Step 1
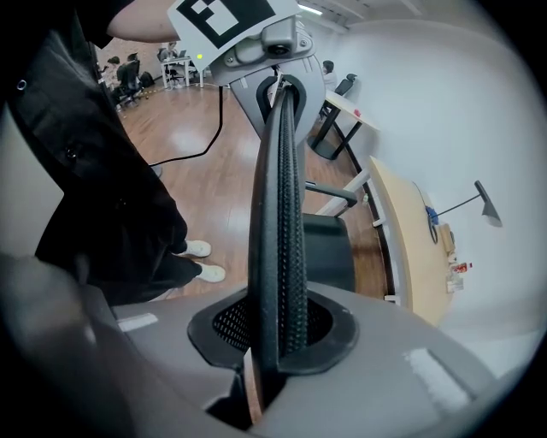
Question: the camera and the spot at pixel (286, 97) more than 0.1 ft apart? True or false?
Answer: true

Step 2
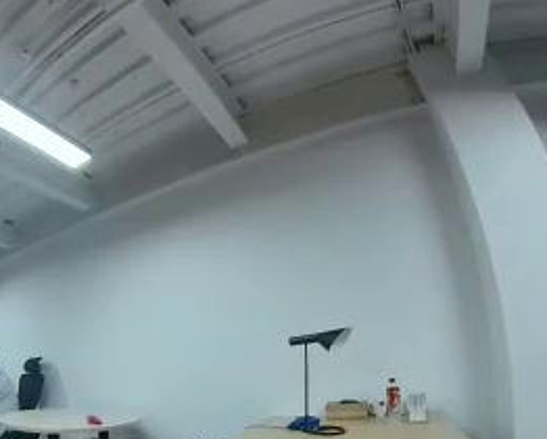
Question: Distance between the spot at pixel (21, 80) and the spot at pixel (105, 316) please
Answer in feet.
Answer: 6.9 ft

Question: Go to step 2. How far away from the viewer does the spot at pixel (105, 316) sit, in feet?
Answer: 8.2 ft

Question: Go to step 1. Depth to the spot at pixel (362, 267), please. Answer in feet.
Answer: 4.0 ft

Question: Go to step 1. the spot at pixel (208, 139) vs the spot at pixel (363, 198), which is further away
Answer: the spot at pixel (363, 198)

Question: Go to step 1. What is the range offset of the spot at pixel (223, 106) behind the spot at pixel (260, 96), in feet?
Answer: 5.4 ft

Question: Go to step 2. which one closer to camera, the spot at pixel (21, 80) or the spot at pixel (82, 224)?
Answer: the spot at pixel (21, 80)

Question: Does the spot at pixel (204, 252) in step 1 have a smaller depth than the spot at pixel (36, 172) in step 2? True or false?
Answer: true

